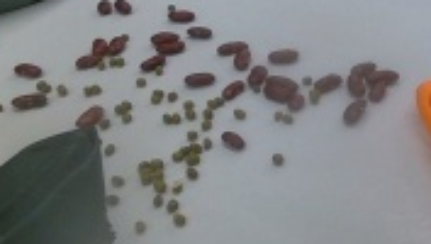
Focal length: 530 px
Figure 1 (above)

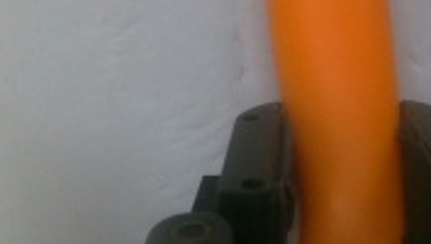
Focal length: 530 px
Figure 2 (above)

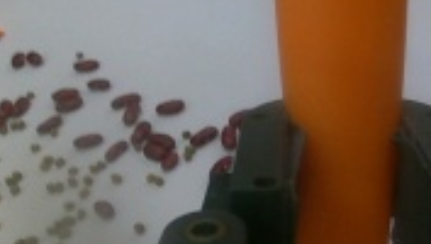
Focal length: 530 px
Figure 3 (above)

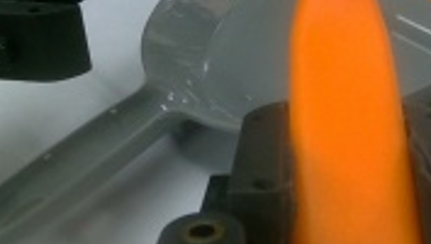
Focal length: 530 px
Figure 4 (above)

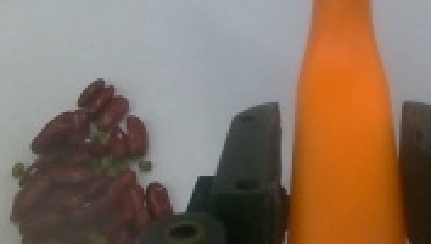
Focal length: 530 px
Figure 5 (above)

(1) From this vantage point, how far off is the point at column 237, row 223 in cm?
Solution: 7.6 cm
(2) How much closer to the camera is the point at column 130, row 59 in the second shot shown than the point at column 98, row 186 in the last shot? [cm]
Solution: 6.7 cm
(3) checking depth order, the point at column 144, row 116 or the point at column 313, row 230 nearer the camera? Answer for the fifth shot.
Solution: the point at column 313, row 230
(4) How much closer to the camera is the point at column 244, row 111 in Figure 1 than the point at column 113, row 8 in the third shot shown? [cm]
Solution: 16.0 cm
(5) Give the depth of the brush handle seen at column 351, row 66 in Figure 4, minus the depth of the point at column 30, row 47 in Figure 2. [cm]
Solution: -4.7 cm
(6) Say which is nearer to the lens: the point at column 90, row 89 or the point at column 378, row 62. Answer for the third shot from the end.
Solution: the point at column 378, row 62
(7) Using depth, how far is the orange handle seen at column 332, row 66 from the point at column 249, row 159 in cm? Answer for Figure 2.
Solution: 2.2 cm
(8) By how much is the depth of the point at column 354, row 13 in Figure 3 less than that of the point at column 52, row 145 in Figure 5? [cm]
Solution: 12.5 cm
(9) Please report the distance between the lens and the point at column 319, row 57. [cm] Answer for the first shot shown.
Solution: 28.5 cm
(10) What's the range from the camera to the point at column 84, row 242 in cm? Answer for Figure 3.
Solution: 25.2 cm
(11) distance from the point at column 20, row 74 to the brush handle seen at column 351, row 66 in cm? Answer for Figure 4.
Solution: 11.6 cm
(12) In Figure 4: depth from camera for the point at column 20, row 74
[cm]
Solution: 16.6 cm
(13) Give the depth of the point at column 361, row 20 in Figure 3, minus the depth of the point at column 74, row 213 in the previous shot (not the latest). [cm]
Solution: -18.7 cm
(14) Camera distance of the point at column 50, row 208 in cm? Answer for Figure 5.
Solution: 18.7 cm
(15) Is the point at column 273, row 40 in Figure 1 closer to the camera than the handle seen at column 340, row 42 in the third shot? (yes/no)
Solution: no
